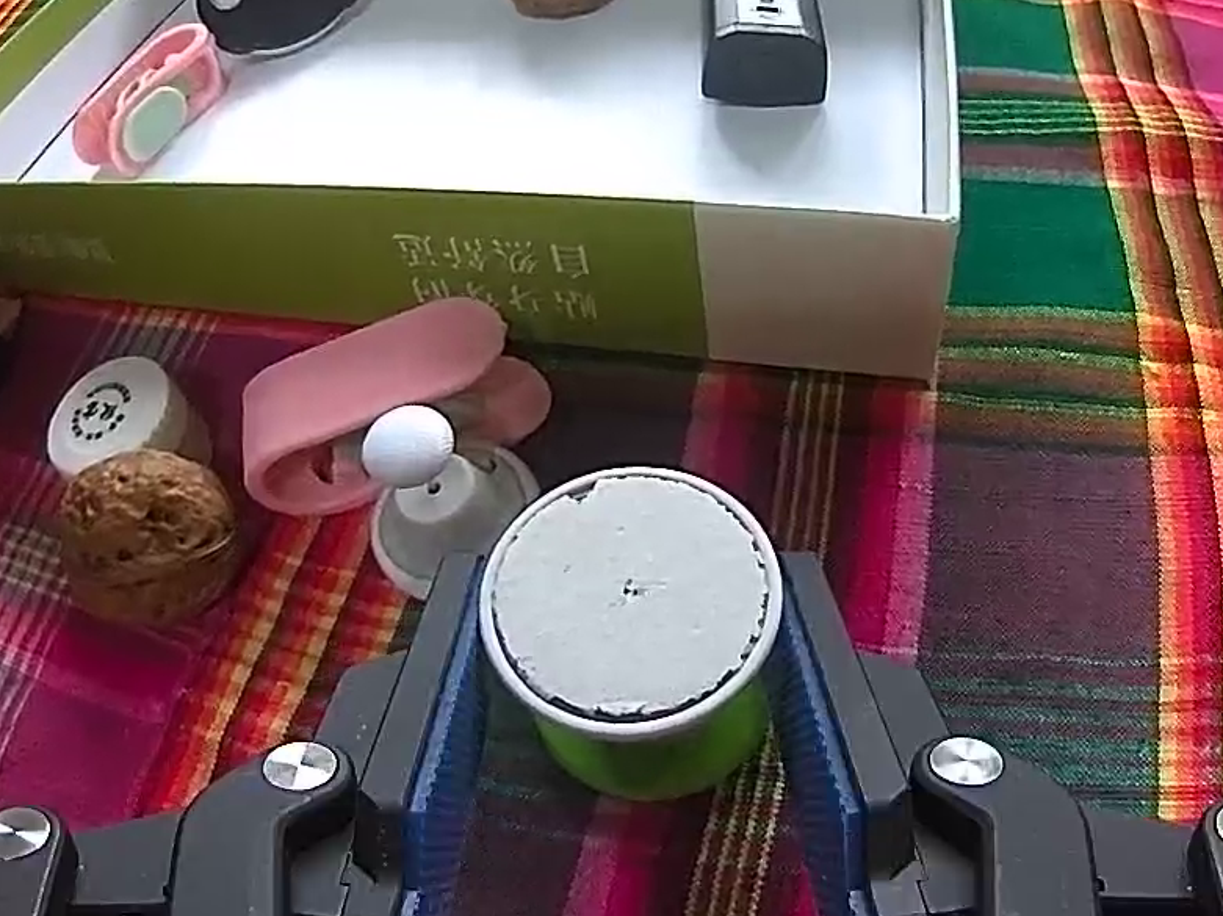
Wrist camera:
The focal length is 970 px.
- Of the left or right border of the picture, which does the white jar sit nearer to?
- Left.
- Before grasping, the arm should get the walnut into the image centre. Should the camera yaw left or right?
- Left.
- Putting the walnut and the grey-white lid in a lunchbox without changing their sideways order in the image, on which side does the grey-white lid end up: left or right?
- Right.
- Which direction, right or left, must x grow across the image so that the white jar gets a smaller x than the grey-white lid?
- Right.
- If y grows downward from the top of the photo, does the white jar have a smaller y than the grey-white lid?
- Yes.
